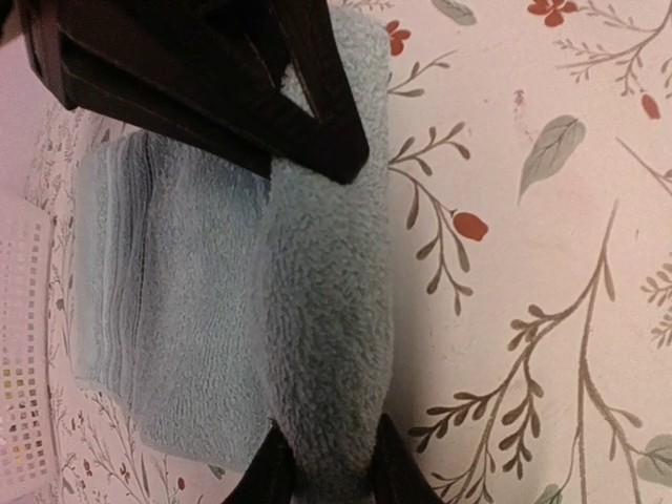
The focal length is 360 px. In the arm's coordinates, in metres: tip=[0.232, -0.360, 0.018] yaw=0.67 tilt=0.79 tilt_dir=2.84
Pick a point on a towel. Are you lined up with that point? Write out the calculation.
Towel: at (234, 291)
Going straight down, the gripper lands at: (334, 427)
Error right in the picture ≈ -0.042 m
Error up in the picture ≈ 0.041 m
Picture right, in the arm's axes = (cos(yaw), sin(yaw)) = (cos(0.67), sin(0.67)) = (0.784, 0.621)
Picture up, in the arm's axes = (-sin(yaw), cos(yaw)) = (-0.621, 0.784)
Move = error right × picture right + error up × picture up = -0.042 × (0.784, 0.621) + 0.041 × (-0.621, 0.784) = (-0.058, 0.006) m
New position = tip + move = (0.232, -0.360) + (-0.058, 0.006) = (0.174, -0.354) m
Distance to move = √((-0.058)² + 0.006²) = 0.058 m
Lined up (within 0.02 m)? 0.058 ≥ 0.02, so no
